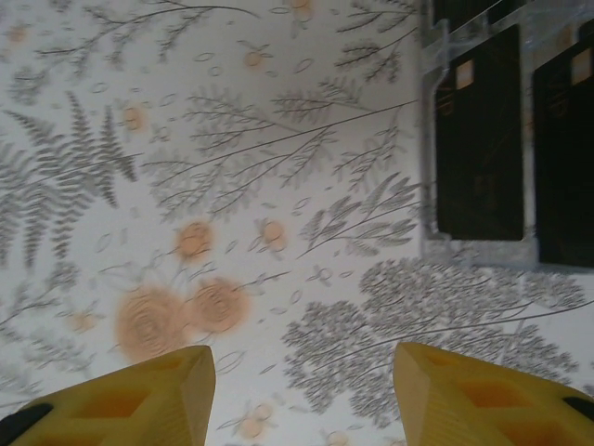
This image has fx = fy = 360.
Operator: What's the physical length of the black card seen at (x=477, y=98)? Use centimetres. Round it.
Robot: Roughly 8 cm.
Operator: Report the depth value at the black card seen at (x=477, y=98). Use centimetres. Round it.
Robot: Its depth is about 16 cm.
